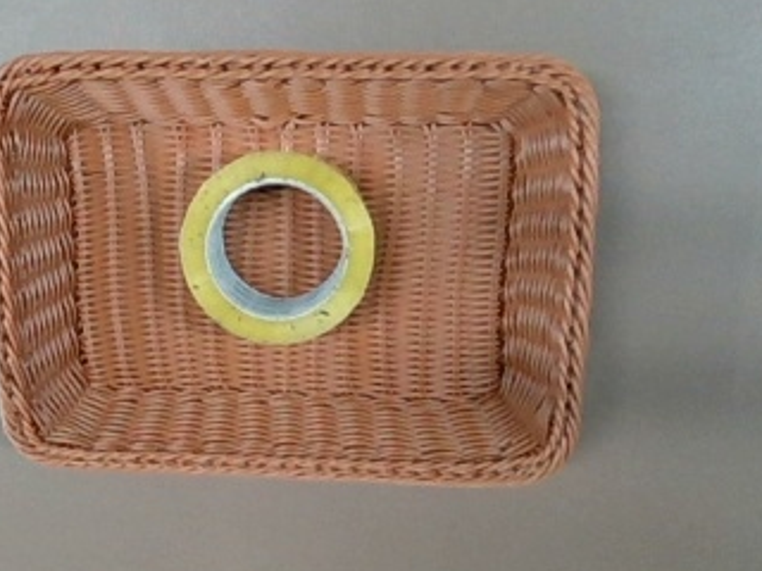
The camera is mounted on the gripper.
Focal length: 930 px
Q: Which half, bottom or top, does the tape occupy after the frame is given a three-quarter turn anticlockwise?
(A) top
(B) bottom
A: (A)
Q: Tapping the tape on its right edge sends it which way, toward the centre or away from the centre of the image?
(A) away from the centre
(B) toward the centre
A: (A)
